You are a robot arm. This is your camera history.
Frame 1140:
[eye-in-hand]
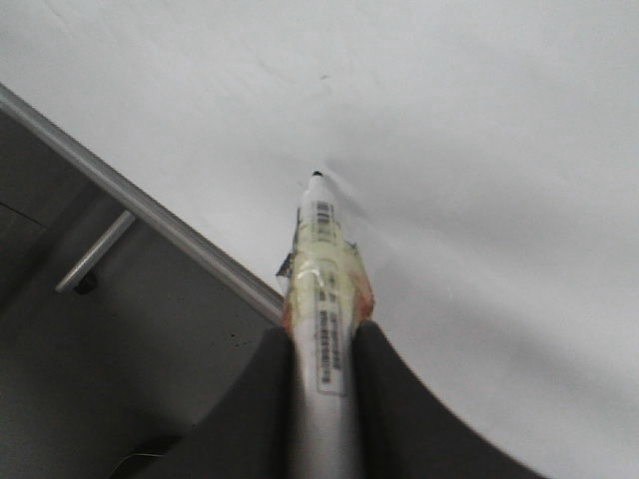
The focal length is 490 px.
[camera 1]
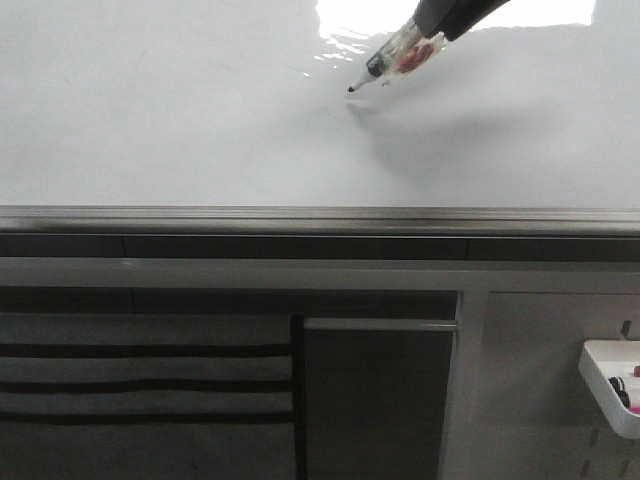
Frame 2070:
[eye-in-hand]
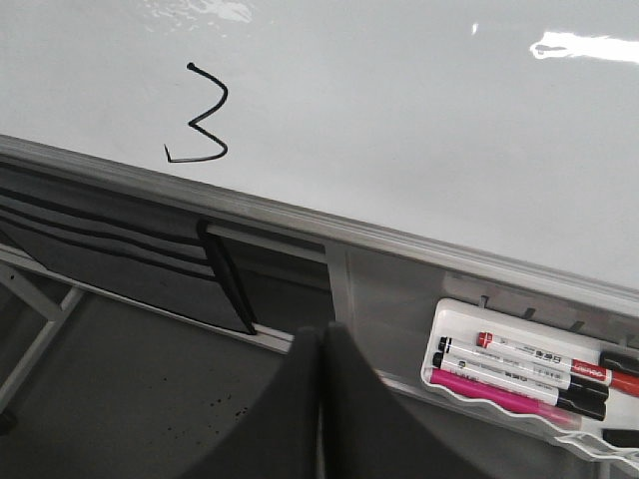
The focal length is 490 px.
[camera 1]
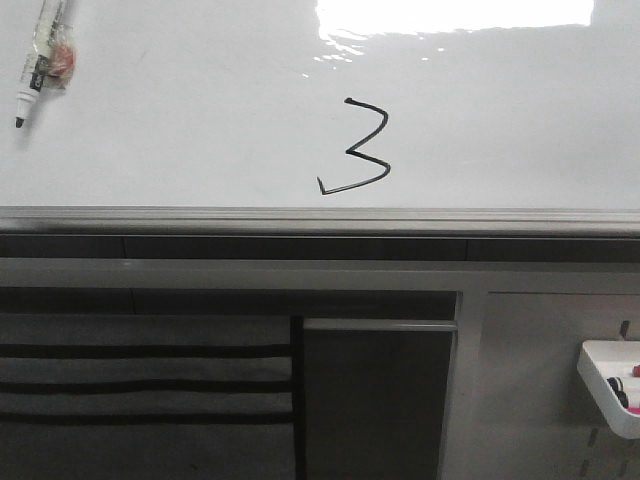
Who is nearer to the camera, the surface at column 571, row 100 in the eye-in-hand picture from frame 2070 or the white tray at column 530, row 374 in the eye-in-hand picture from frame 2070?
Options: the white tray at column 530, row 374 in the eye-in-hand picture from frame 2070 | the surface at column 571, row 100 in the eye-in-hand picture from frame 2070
the surface at column 571, row 100 in the eye-in-hand picture from frame 2070
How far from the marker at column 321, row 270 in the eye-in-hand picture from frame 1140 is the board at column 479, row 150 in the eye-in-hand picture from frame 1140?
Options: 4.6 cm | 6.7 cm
6.7 cm
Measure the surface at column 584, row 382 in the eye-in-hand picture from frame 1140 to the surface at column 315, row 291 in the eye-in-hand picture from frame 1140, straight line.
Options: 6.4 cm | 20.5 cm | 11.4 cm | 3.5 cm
11.4 cm
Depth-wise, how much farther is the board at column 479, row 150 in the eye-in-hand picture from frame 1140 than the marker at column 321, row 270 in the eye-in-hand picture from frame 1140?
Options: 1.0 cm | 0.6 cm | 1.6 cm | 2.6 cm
2.6 cm
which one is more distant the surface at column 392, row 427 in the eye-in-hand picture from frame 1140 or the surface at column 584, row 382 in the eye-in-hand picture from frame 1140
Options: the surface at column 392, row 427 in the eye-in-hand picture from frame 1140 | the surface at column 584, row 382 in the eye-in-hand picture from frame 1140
the surface at column 584, row 382 in the eye-in-hand picture from frame 1140
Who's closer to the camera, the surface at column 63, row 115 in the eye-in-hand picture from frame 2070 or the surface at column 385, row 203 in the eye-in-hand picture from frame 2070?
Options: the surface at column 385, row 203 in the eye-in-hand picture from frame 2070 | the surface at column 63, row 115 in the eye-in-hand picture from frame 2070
the surface at column 385, row 203 in the eye-in-hand picture from frame 2070
